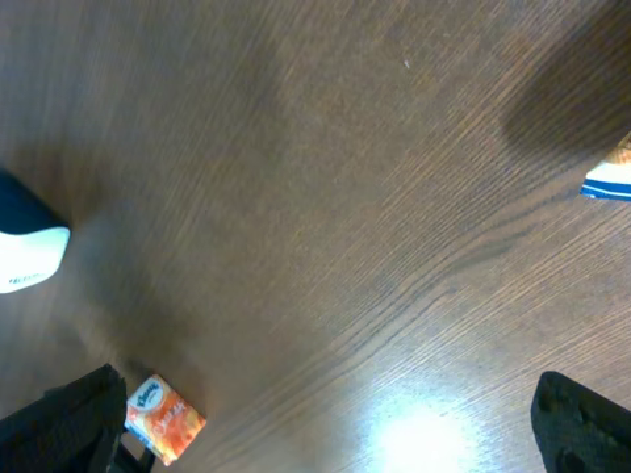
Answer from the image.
What lateral and vertical jog brings the TCP onto the line toward the small orange box at (166, 422), in m?
=> Left 0.166 meters, down 0.281 meters
how far forward must the claw go to be level with the small orange box at (166, 422)
In m, please.
=> 0.240 meters
